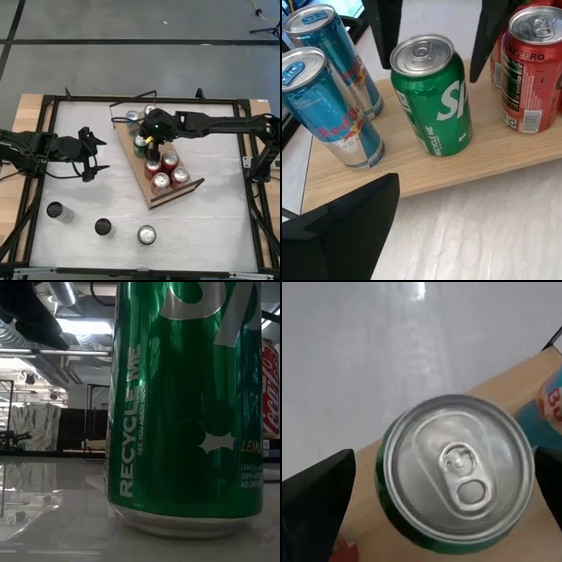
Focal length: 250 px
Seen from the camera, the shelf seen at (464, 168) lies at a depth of 27.4 cm.
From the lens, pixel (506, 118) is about 27.8 cm away.
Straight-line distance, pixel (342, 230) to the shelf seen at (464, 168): 21.4 cm.
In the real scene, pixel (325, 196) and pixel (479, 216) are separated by 17.6 cm, point to point.
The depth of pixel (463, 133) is 26.3 cm.
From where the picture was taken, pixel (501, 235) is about 26.7 cm away.
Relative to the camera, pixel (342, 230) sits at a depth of 7.2 cm.
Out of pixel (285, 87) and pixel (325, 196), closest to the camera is pixel (285, 87).
